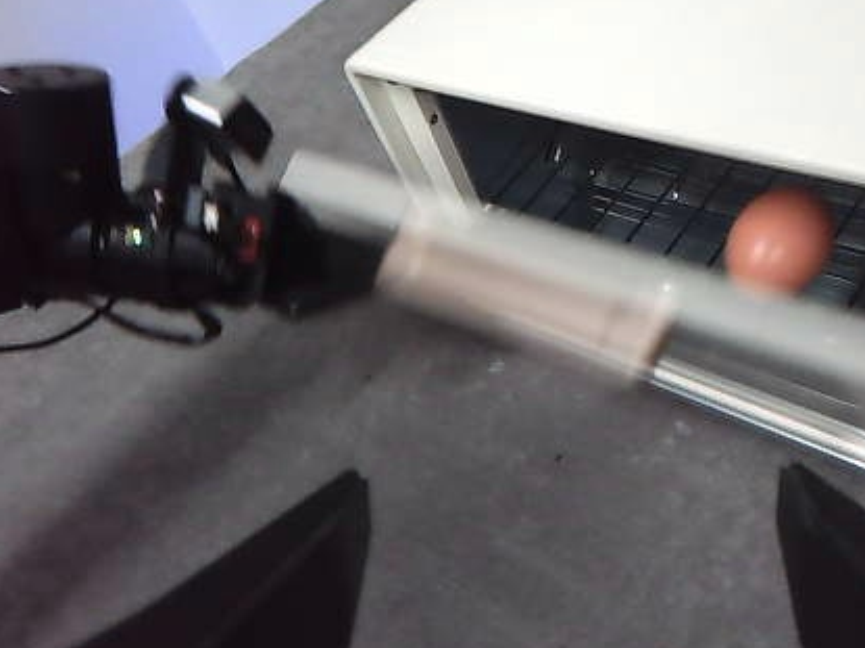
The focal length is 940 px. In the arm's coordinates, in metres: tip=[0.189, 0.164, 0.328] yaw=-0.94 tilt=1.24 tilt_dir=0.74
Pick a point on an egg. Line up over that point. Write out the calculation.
Egg: at (778, 242)
Spot straight below the gripper: below the picture
Gap right in the picture ≈ 0.041 m
Gap up in the picture ≈ 0.258 m
Picture right, in the arm's axes = (cos(yaw), sin(yaw)) = (cos(-0.94), sin(-0.94)) = (0.590, -0.808)
Picture up, in the arm's axes = (-sin(yaw), cos(yaw)) = (0.808, 0.590)
Move = gap right × picture right + gap up × picture up = 0.041 × (0.590, -0.808) + 0.258 × (0.808, 0.590) = (0.233, 0.119) m
Target = tip + move = (0.189, 0.164) + (0.233, 0.119) = (0.422, 0.283) m
Distance to move = √(0.233² + 0.119²) = 0.262 m
Lined up already (within 0.02 m)? 0.262 ≥ 0.02, so no
